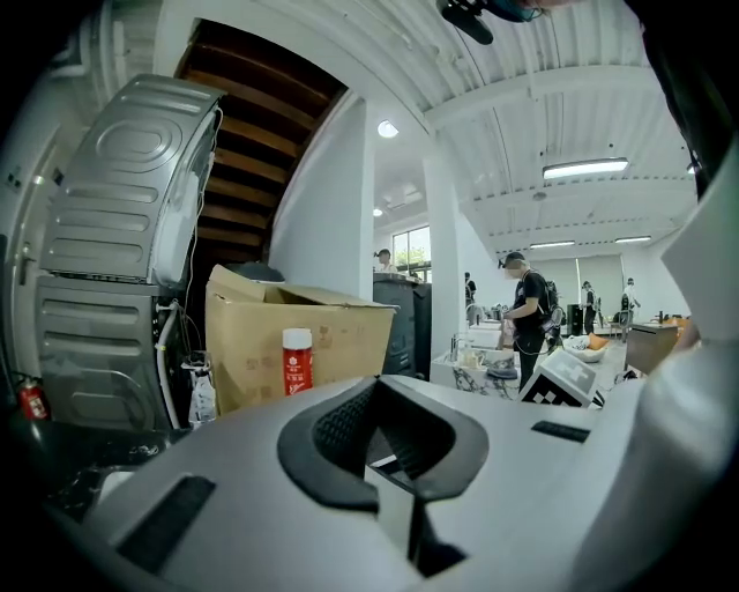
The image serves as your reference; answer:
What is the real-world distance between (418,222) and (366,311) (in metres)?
6.987

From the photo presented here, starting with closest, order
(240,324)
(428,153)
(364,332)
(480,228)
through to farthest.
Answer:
(240,324)
(364,332)
(428,153)
(480,228)

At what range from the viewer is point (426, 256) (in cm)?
642.0

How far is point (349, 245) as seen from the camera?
35.32 inches

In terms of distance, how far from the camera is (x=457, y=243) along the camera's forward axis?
1316 mm

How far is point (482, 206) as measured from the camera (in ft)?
8.391

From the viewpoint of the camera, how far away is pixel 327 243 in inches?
41.34

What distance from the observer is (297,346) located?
0.315m

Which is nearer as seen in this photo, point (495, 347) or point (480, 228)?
point (495, 347)

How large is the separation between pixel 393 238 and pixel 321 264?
6550 mm

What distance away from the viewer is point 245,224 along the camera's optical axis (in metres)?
1.501

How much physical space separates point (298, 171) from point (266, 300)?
160.8cm

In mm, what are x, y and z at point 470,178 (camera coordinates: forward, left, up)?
(2040, -1420, 1658)

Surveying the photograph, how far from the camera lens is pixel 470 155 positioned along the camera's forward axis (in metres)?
1.620

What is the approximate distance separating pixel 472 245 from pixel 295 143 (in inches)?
249.75

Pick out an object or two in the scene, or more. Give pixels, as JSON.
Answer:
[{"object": "white ceiling", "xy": [544, 103]}, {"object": "dark wooden stair", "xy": [248, 127]}]

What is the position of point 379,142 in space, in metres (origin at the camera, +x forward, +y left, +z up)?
(3.351, -0.179, 3.565)

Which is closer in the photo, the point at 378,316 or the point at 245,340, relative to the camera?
the point at 245,340
